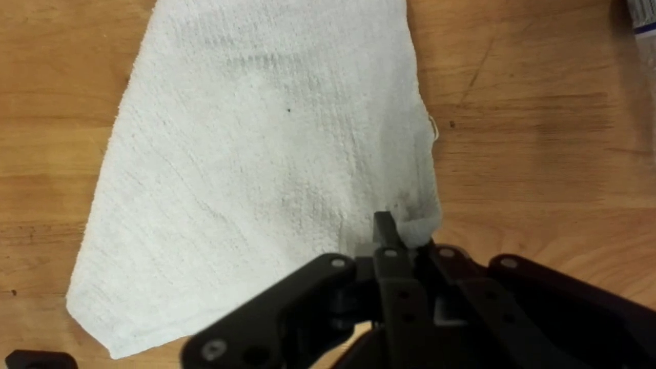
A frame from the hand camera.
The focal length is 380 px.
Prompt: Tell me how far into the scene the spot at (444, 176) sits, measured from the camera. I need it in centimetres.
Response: 26.1

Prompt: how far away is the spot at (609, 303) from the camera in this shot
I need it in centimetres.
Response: 10.1

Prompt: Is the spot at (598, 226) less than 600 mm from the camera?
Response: Yes.

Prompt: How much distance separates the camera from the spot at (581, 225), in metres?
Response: 0.257

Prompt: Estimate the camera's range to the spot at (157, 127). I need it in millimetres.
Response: 270

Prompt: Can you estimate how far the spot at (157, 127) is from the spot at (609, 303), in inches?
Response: 10.7

